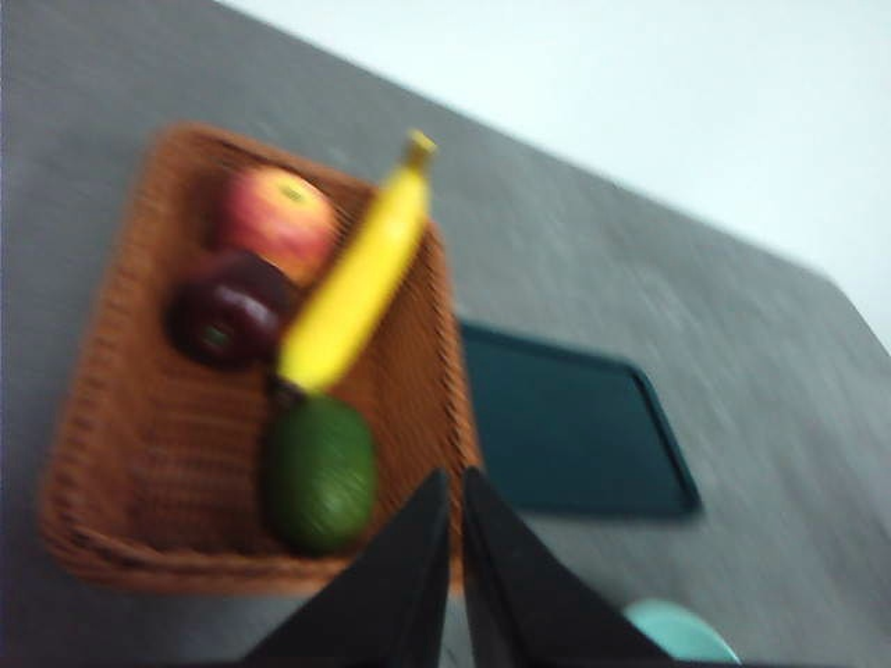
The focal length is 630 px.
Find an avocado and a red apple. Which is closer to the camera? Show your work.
Avocado: pixel (320, 472), depth: about 29.9 cm
Red apple: pixel (274, 220), depth: about 36.4 cm
Depths: 29.9 < 36.4
Answer: avocado
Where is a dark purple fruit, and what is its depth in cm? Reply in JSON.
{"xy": [227, 309], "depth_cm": 32.5}
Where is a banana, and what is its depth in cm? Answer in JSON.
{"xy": [355, 272], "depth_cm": 39.5}
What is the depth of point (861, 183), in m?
0.912
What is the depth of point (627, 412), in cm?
55.0
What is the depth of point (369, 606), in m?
0.076
